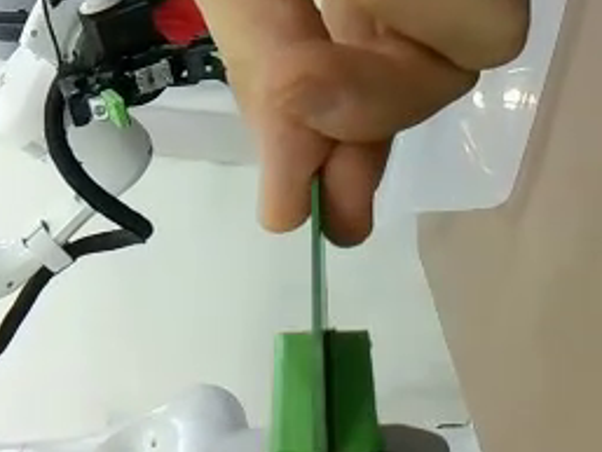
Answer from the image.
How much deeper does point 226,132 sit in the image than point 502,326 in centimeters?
roughly 136 centimetres
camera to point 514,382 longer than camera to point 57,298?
no
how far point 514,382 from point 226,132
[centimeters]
roughly 147 centimetres
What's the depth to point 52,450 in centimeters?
roughly 88 centimetres
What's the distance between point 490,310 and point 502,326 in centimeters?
roughly 3 centimetres
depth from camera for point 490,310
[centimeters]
roughly 66 centimetres
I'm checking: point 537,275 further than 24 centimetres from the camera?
yes
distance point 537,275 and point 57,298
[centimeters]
roughly 166 centimetres
